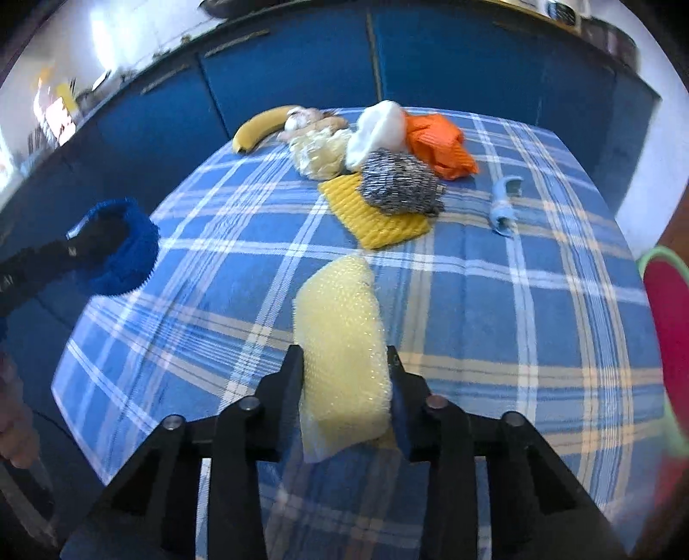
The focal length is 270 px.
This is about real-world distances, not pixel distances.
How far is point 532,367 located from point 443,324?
0.191 ft

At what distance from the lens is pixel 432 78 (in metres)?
0.447

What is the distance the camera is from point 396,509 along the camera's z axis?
0.085m

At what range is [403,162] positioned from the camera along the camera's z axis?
0.489ft

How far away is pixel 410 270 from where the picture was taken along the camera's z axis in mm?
160

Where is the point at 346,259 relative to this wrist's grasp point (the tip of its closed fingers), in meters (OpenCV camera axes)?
(0.000, -0.050, 0.006)

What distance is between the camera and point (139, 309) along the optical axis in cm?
18.3

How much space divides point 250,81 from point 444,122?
1.673 feet

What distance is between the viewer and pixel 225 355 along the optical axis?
146 mm

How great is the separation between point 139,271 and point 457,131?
233 millimetres

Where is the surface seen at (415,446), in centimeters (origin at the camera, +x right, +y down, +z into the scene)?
(2.0, 4.5, 6.2)

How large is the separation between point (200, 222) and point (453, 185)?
9.71 inches

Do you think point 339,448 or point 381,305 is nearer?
point 339,448

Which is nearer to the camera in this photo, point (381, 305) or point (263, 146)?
point (381, 305)

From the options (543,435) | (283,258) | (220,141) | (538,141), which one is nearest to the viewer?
(543,435)

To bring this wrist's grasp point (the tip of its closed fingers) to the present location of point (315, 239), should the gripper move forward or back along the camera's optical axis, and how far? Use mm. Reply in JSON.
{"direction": "forward", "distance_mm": 61}

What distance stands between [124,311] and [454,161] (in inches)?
12.55

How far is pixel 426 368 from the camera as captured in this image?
12.3 cm

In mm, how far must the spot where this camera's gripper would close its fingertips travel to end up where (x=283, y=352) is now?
37

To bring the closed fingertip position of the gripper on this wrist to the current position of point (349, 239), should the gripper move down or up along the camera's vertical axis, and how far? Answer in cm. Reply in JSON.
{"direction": "up", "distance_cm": 6.9}

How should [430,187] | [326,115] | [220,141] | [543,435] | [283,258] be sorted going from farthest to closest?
[220,141]
[326,115]
[283,258]
[430,187]
[543,435]

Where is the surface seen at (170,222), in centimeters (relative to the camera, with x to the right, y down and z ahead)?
(-20.3, -7.4, 25.6)

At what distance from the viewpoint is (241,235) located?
0.690 feet

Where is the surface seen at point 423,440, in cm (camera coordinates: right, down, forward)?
(2.3, 4.5, 6.4)

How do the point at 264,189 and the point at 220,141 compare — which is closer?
the point at 264,189

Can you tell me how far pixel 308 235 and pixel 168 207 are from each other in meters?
0.233

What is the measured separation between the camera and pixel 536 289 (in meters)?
0.135
